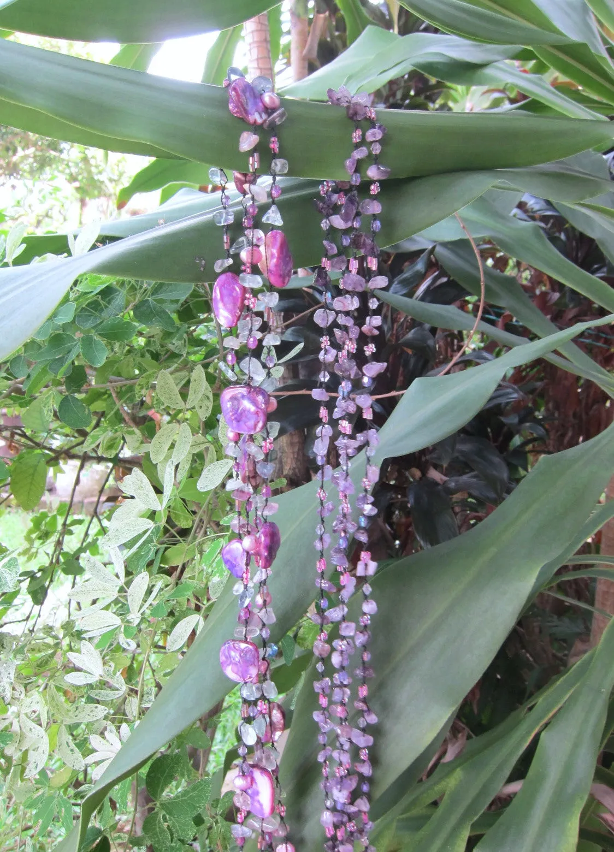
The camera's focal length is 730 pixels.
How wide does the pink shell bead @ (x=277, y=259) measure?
0.012 m.
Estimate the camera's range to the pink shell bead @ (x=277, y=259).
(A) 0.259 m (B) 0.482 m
(A)
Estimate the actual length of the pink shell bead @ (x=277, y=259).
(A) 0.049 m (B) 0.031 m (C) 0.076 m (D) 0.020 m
(D)
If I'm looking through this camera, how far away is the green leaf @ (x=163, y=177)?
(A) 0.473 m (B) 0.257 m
(A)
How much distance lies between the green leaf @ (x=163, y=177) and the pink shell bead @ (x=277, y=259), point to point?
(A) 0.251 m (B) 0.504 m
(A)
